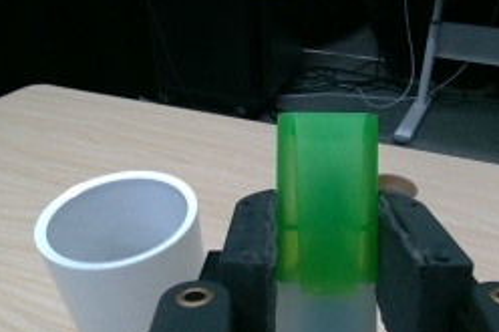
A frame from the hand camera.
If the green cap located at (326, 139) is struck on the side facing away from the white cup, which way does it get knocked from the camera's view, right or left?

left

If the two objects were actually the same size, which would look bigger in the image, the green cap located at (326, 139) or the white cup?

the green cap

Listing the green cap located at (326, 139) and the white cup by position from left to right, someone accidentally reversed the order. Which ended up last, the green cap located at (326, 139) or the white cup?

the white cup

If someone said the green cap located at (326, 139) is nearer the camera than the white cup, would they be right or wrong?

right

